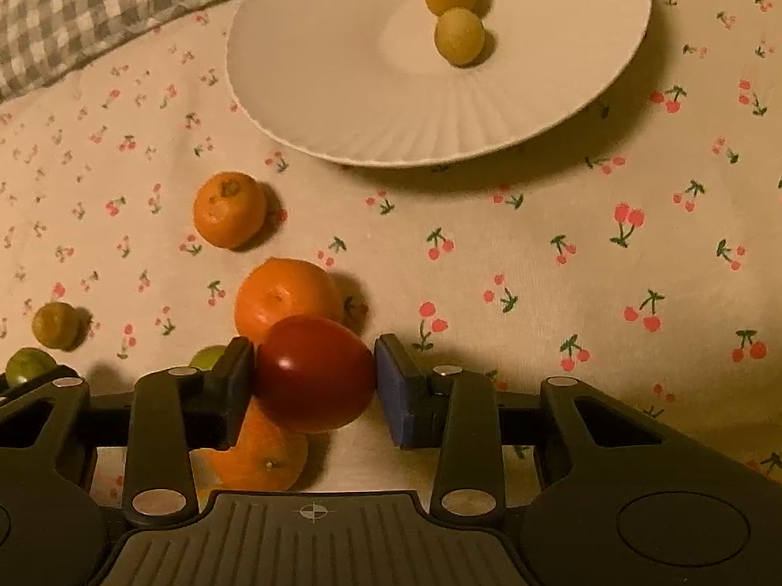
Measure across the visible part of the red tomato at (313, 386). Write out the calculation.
Real span ~ 3.0 cm
Endpoints: (311, 433), (318, 316)
Span in the image = sqrt((318 - 311)**2 + (433 - 316)**2) = 117 px
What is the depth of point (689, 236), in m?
0.163
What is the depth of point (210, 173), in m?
0.278
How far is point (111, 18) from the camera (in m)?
0.374
